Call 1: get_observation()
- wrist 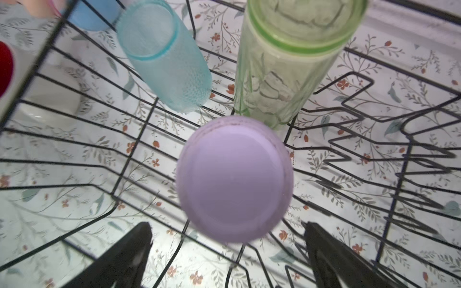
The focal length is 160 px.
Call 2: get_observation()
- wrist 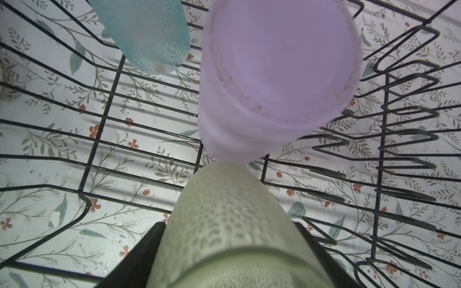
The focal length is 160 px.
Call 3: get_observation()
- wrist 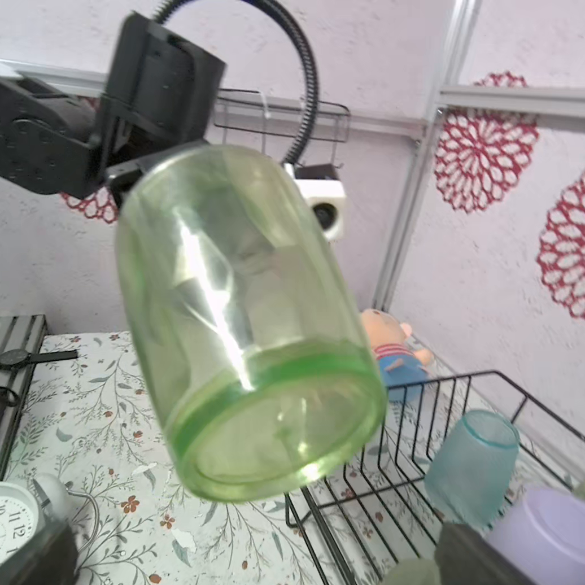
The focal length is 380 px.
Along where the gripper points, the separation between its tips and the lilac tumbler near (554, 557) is 9.5 cm.
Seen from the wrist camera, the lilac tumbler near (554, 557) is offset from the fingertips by 19.6 cm right.
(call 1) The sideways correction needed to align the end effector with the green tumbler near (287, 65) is 3.4 cm right.
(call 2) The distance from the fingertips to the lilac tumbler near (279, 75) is 8.3 cm.
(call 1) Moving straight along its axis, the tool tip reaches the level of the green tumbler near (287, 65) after 3.5 cm.
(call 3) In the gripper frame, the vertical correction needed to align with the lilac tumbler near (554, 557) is 14.9 cm down.
